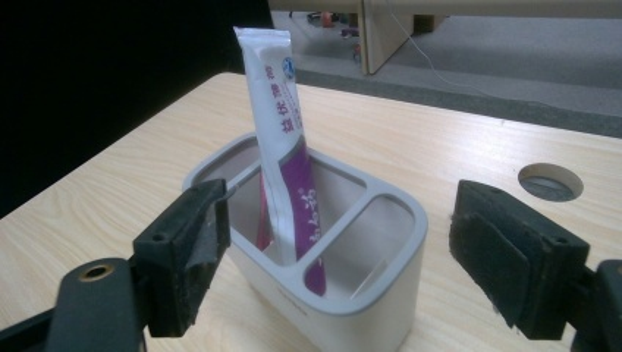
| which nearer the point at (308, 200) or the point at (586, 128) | the point at (308, 200) |
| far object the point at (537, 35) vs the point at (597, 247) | the point at (537, 35) |
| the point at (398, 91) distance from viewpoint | 157 centimeters |
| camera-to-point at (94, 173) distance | 44 centimeters |
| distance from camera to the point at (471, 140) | 35 centimeters |
